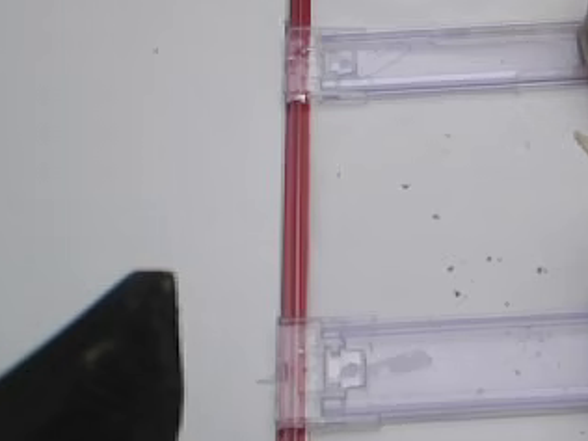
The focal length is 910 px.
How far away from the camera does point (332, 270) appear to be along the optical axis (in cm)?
36.0

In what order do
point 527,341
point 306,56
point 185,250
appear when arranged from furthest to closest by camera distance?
point 306,56 → point 185,250 → point 527,341

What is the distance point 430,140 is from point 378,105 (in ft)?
0.095

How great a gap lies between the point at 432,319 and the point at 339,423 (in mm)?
51

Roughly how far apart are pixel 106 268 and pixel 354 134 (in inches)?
4.47

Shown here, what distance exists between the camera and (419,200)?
0.369 metres

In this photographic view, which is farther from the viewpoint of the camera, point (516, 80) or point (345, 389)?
point (516, 80)

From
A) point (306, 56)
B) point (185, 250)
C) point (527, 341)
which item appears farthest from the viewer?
point (306, 56)

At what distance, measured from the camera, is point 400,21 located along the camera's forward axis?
41.2 centimetres

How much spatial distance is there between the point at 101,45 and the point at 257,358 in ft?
0.558

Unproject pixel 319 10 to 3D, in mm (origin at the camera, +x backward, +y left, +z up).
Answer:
(-421, -11, 98)

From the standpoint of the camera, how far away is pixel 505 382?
33.1 centimetres

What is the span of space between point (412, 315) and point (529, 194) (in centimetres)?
7.1

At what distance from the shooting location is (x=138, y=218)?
0.381m

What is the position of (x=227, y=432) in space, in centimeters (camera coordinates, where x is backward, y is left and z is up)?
(-33.7, 2.3, -7.4)

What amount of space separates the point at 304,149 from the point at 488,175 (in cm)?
7.8

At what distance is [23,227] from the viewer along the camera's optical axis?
0.386 metres

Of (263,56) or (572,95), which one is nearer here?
(572,95)

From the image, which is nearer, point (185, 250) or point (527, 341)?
point (527, 341)

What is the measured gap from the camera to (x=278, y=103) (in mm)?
399

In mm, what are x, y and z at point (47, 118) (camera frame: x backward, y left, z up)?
(-410, 107, 45)

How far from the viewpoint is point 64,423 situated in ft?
0.284

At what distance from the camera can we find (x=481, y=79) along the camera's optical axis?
39.2 cm
